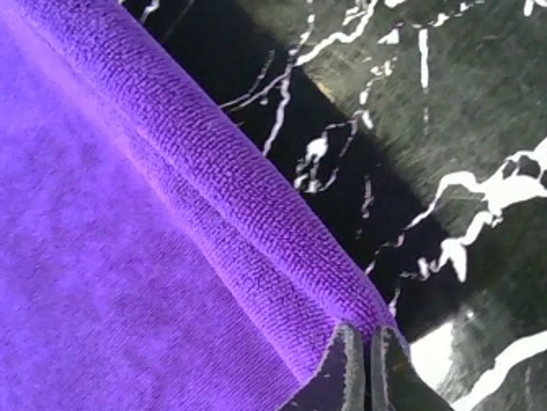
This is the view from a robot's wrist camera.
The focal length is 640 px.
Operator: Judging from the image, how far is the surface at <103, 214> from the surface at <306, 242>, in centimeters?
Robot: 10.8 cm
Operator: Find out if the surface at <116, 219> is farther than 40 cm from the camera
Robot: No
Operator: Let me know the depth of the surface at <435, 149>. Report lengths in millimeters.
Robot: 196 mm
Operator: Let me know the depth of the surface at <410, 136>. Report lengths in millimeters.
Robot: 199 mm
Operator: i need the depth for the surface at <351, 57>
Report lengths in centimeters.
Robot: 20.7 cm
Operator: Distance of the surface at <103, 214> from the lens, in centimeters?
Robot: 23.5 cm
